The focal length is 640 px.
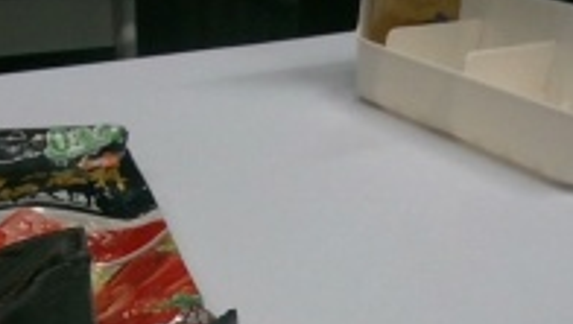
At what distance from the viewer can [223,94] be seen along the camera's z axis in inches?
20.23

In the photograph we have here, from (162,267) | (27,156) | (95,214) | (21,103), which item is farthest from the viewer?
(21,103)

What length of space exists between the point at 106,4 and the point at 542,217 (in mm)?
1735

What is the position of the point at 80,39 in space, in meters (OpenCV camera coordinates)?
(-0.585, -0.345, 1.909)

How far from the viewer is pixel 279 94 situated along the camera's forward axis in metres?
0.53

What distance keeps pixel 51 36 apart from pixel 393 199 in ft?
5.54

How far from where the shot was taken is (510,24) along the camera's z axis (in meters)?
0.54

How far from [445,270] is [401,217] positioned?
0.05 meters

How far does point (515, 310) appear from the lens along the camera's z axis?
0.926 feet

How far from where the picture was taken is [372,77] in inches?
19.79

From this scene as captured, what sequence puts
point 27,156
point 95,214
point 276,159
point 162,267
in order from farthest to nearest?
point 276,159 → point 27,156 → point 95,214 → point 162,267

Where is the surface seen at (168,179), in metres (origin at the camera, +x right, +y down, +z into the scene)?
(-0.067, 0.011, 0.372)

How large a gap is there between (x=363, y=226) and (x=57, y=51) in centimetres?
172.2

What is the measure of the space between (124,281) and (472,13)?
433mm

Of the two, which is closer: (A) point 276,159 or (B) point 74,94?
(A) point 276,159

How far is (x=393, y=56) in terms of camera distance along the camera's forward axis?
479 millimetres

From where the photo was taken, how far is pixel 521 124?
1.357 ft

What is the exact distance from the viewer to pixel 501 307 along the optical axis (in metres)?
0.28

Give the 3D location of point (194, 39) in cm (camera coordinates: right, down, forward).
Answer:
(-36.1, -48.4, 264.3)

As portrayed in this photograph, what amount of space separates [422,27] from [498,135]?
127mm

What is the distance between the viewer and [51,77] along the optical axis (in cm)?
51.0

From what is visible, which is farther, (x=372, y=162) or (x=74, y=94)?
(x=74, y=94)

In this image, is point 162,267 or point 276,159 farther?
point 276,159
